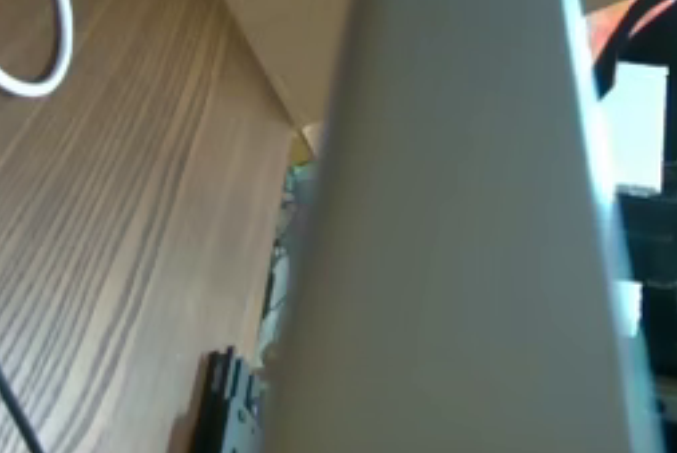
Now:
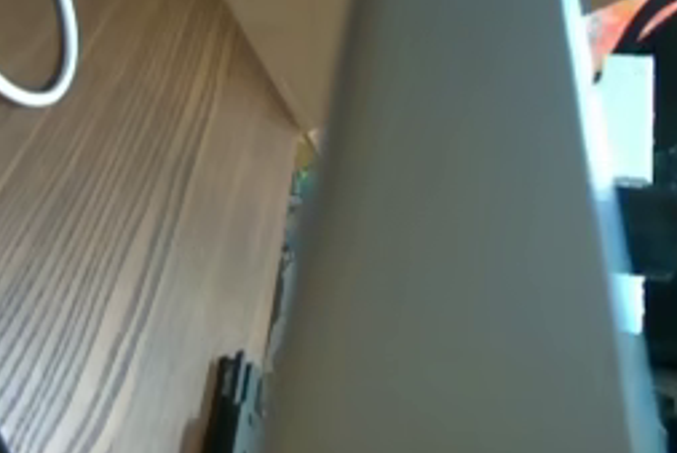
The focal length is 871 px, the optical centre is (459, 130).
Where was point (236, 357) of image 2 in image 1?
[227, 353]
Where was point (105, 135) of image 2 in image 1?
[99, 127]
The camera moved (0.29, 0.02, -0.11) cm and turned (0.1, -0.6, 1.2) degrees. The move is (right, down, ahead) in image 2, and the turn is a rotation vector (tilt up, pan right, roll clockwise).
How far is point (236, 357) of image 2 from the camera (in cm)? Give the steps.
Match in image 1: (227, 353)
Lens distortion: small
With the camera's turn undone = (227, 353) rotated by (-0.1, 0.6, -1.2) degrees = (241, 359)
Disparity in x = 241 - 236 = 5 px, too small to triangulate
Estimated depth ~ 65.4 cm
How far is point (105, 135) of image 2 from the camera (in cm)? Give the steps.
Match in image 1: (99, 127)
Lens distortion: small
With the camera's turn undone = (99, 127) rotated by (-0.1, 0.6, -1.2) degrees = (110, 136)
Disparity in x = 110 - 105 = 5 px, too small to triangulate
Estimated depth ~ 59.8 cm
